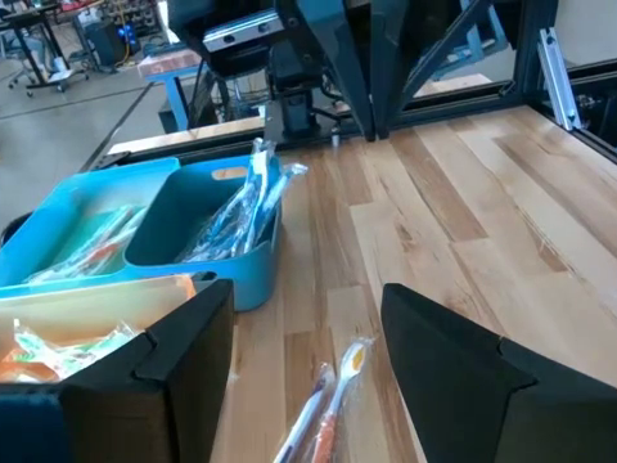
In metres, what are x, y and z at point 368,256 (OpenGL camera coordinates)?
(0.063, -0.027, -0.457)

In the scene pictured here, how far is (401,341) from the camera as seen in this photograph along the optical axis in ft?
0.306

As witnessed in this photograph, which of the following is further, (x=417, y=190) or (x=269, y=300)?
(x=417, y=190)

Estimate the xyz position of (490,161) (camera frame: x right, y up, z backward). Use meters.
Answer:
(0.240, 0.093, -0.577)

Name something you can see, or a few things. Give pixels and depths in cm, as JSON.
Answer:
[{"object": "toothbrushes", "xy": [323, 392], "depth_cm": 32.8}]

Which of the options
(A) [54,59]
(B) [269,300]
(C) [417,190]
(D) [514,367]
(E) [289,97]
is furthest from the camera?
(A) [54,59]

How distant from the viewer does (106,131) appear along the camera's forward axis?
3633 mm

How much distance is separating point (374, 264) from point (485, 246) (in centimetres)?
11.3

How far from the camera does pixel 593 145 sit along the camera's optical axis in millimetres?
570

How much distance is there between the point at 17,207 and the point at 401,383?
10.985 feet

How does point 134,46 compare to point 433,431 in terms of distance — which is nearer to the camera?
point 433,431

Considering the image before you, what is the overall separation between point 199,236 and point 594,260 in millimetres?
410

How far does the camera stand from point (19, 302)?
0.380 meters

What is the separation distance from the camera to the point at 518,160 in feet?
1.867

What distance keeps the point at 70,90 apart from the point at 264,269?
5759mm

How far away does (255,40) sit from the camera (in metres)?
0.227

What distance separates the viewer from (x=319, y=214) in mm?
540

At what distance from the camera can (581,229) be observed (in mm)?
442
